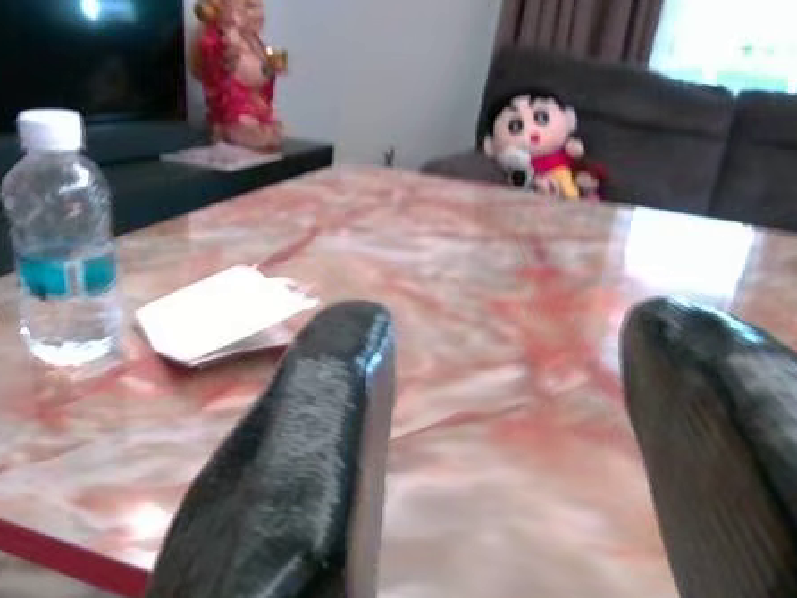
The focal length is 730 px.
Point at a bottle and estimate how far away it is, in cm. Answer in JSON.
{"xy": [54, 193], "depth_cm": 38.4}
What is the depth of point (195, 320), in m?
0.451
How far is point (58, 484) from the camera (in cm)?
31.8
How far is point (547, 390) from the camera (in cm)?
44.5
